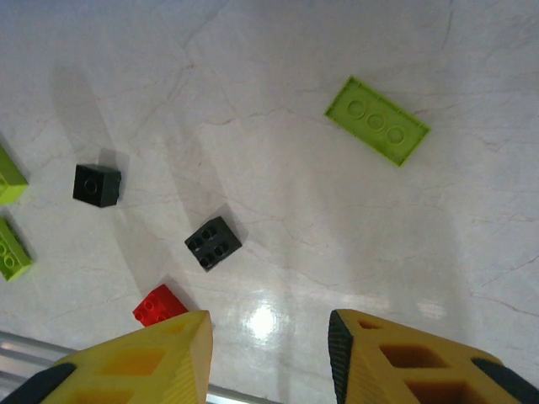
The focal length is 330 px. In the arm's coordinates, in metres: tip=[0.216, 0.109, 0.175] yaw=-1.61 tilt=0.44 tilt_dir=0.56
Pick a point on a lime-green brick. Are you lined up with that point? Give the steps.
Lime-green brick: at (13, 183)
Going straight down, the gripper lands at: (325, 228)
Error right in the picture ≈ -0.299 m
Error up in the picture ≈ 0.035 m
Picture right, in the arm's axes = (cos(yaw), sin(yaw)) = (cos(-1.61), sin(-1.61)) = (-0.039, -0.999)
Picture up, in the arm's axes = (-sin(yaw), cos(yaw)) = (0.999, -0.039)
Move = error right × picture right + error up × picture up = -0.299 × (-0.039, -0.999) + 0.035 × (0.999, -0.039) = (0.047, 0.297) m
Target = tip + move = (0.216, 0.109) + (0.047, 0.297) = (0.263, 0.406) m
Length of the move = √(0.047² + 0.297²) = 0.301 m
Lined up (within 0.02 m)? 0.301 ≥ 0.02, so no
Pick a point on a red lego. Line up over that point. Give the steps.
Red lego: at (160, 306)
Going straight down, the gripper lands at: (325, 228)
Error right in the picture ≈ -0.139 m
Error up in the picture ≈ -0.072 m
Picture right, in the arm's axes = (cos(yaw), sin(yaw)) = (cos(-1.61), sin(-1.61)) = (-0.039, -0.999)
Picture up, in the arm's axes = (-sin(yaw), cos(yaw)) = (0.999, -0.039)
Move = error right × picture right + error up × picture up = -0.139 × (-0.039, -0.999) + (-0.072) × (0.999, -0.039) = (-0.067, 0.142) m
Target = tip + move = (0.216, 0.109) + (-0.067, 0.142) = (0.149, 0.251) m
Length of the move = √((-0.067)² + 0.142²) = 0.157 m
Lined up before moving (within 0.02 m)? 0.157 ≥ 0.02, so no
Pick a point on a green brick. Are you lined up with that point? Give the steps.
Green brick: at (360, 109)
Going straight down, the gripper lands at: (325, 228)
Error right in the picture ≈ 0.024 m
Error up in the picture ≈ 0.085 m
Picture right, in the arm's axes = (cos(yaw), sin(yaw)) = (cos(-1.61), sin(-1.61)) = (-0.039, -0.999)
Picture up, in the arm's axes = (-sin(yaw), cos(yaw)) = (0.999, -0.039)
Move = error right × picture right + error up × picture up = 0.024 × (-0.039, -0.999) + 0.085 × (0.999, -0.039) = (0.084, -0.027) m
Target = tip + move = (0.216, 0.109) + (0.084, -0.027) = (0.300, 0.082) m
Length of the move = √(0.084² + (-0.027)²) = 0.088 m
Lined up (within 0.02 m)? 0.088 ≥ 0.02, so no
